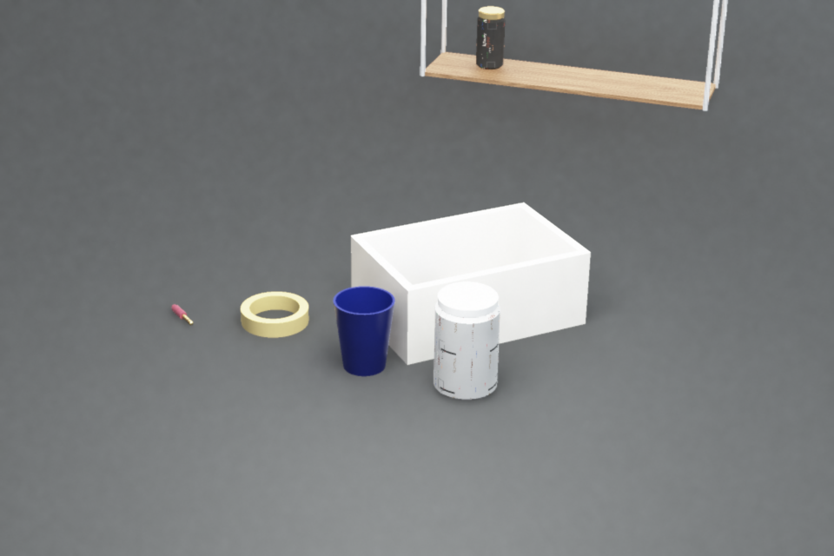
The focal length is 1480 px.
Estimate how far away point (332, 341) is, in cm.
219.1
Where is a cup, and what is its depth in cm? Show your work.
Position in the image: (364, 328)
Opposite edges: (364, 286), (364, 375)
Size in pixels = 375 − 286 = 89 px
Physical size ≈ 12.9 cm
Distance from the camera = focal length × physical size ÷ size in pixels = 1480 × 12.9 ÷ 89 = 214.5 cm
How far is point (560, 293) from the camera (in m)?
2.21
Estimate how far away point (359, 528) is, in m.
1.78
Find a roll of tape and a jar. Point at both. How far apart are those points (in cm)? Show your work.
Roll of tape: pixel (274, 324), depth ≈ 219.1 cm
Jar: pixel (466, 340), depth ≈ 199.8 cm
Difference in the image plane ≈ 27.8 cm
Depth difference = 219.1 − 199.8 = 19.3 cm
Total distance = √(difference in the image plane² + depth difference²) = √(27.8² + 19.3²) = 33.8 cm
